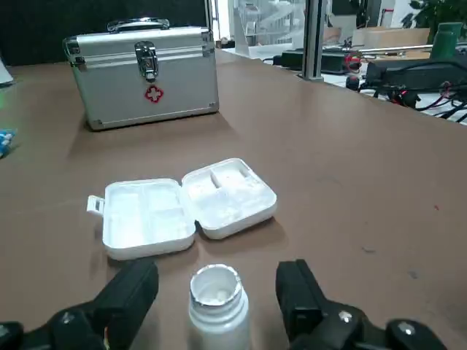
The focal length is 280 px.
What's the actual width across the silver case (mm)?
Approx. 153 millimetres.
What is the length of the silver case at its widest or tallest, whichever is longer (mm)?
Approx. 242 millimetres.
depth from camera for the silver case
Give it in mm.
Approx. 491 millimetres.
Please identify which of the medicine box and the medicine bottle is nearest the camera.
The medicine bottle.
